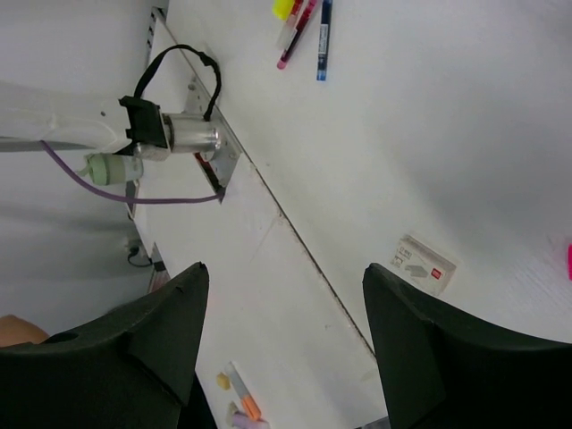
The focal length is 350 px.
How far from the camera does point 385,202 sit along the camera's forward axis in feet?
1.193

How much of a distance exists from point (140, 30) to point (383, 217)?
72.1 centimetres

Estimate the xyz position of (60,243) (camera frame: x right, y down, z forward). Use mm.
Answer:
(-775, 82, 1162)

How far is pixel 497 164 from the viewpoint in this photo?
27.5 centimetres

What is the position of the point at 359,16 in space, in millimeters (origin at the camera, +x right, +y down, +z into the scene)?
(67, -203, 349)

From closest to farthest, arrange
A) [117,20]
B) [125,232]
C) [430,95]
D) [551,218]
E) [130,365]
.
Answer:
[130,365] → [551,218] → [430,95] → [117,20] → [125,232]

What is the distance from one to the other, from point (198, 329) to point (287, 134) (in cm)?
37.0

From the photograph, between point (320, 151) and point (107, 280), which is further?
point (107, 280)

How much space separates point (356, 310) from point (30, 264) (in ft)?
3.957

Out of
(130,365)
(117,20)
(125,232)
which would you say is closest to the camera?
(130,365)

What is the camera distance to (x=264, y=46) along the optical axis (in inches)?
18.62

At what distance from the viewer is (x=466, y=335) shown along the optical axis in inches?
2.88

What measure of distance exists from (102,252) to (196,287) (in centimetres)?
136.8

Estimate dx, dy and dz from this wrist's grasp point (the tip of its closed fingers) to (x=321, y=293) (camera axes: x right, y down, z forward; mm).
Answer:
(40, 76, 312)

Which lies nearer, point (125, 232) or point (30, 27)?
point (30, 27)

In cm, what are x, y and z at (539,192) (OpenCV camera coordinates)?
(18.2, -1.9, 25.6)

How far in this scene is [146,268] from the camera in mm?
1532

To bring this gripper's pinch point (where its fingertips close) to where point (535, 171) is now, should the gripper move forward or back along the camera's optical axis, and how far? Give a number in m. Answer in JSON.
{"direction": "forward", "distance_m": 0.107}

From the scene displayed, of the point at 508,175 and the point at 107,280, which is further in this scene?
the point at 107,280

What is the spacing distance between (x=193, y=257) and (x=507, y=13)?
2.264 feet

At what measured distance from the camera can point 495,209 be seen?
0.282 meters

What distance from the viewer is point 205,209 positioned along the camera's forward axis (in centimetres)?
69.3

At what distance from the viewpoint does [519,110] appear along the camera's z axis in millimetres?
257

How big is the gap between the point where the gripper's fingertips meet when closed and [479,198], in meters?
0.215

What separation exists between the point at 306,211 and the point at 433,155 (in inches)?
7.50

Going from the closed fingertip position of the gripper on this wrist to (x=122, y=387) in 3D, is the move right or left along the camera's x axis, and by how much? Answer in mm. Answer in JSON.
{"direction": "left", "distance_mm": 32}

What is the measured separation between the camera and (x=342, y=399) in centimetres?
46.3
